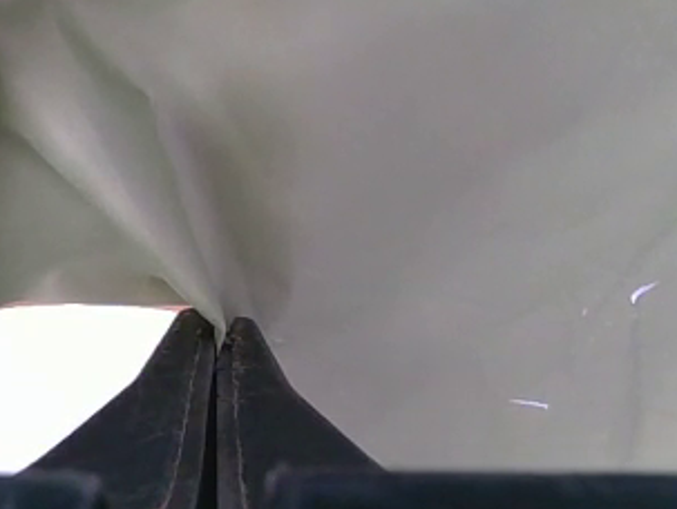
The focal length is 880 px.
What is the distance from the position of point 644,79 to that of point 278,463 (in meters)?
0.191

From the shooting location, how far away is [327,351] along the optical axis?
245mm

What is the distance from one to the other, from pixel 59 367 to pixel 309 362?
0.079 m

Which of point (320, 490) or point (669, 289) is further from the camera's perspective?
point (669, 289)

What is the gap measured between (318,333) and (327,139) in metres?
0.054

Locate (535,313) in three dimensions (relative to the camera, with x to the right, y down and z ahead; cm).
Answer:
(5.3, 1.6, 24.9)

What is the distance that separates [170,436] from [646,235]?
0.188m

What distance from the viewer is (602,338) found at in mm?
252

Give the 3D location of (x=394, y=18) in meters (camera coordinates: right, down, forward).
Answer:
(0.014, -0.060, 0.226)

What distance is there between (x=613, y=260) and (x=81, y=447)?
0.191 meters

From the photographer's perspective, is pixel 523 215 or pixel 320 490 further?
pixel 523 215

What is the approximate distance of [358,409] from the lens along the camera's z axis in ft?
0.816

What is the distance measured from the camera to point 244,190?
0.229 metres

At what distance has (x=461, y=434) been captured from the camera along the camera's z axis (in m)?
0.253

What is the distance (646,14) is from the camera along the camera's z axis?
0.239 meters

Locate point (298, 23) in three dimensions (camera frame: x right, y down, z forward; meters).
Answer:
(-0.011, -0.059, 0.221)

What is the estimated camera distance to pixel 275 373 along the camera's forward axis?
0.115 meters

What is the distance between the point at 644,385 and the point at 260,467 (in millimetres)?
197

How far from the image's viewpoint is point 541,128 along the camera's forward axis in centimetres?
24.1

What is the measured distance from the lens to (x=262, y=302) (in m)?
0.238
